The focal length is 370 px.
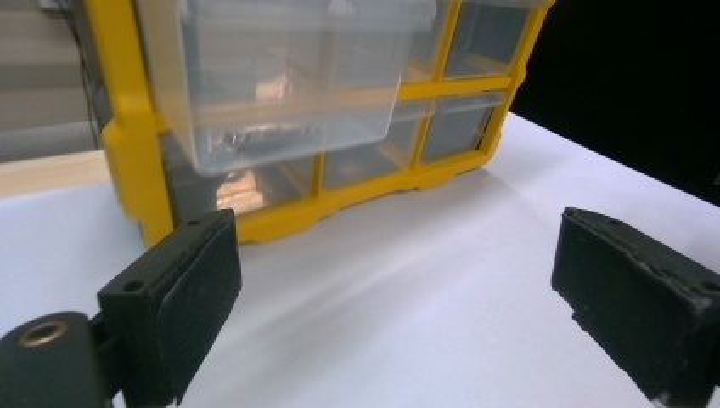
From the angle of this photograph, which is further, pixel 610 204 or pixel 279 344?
pixel 610 204

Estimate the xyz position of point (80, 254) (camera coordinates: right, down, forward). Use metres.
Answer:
(-0.205, 0.036, 0.267)

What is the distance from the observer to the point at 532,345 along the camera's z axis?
0.27m

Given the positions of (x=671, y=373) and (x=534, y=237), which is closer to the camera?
(x=671, y=373)

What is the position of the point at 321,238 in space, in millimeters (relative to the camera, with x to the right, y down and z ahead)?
(-34, 30, 326)

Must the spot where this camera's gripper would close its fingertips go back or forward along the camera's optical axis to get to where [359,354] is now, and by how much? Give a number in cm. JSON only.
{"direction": "forward", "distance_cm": 13.0}

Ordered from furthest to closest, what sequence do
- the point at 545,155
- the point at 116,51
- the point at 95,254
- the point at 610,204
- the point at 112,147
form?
the point at 545,155, the point at 610,204, the point at 95,254, the point at 112,147, the point at 116,51

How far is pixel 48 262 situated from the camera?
257 mm

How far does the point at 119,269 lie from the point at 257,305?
0.10m

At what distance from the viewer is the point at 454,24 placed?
31.5cm

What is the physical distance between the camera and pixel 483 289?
12.19 inches

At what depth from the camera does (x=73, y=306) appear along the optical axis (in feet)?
0.77

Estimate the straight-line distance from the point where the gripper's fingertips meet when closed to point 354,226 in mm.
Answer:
233

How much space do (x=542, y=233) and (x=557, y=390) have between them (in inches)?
7.14

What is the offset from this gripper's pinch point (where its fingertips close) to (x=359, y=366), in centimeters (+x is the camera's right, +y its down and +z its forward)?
(-1.0, 9.7, 12.4)

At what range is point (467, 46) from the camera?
0.34 meters

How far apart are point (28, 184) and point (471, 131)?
457 millimetres

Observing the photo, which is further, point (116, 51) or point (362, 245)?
point (362, 245)

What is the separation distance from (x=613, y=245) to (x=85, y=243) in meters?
0.33

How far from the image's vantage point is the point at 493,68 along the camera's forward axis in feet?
1.27

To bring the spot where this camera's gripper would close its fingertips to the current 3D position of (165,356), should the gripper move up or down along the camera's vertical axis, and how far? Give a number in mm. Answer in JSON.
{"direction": "down", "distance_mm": 19}

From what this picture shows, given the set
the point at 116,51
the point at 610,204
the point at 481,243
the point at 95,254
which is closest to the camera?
the point at 116,51

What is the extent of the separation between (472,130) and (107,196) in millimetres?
382

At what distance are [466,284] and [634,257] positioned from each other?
0.25 m

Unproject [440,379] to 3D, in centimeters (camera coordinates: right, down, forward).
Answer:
(5.2, 11.4, 23.9)

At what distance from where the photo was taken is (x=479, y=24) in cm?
33.6

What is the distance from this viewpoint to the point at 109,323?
6.2cm
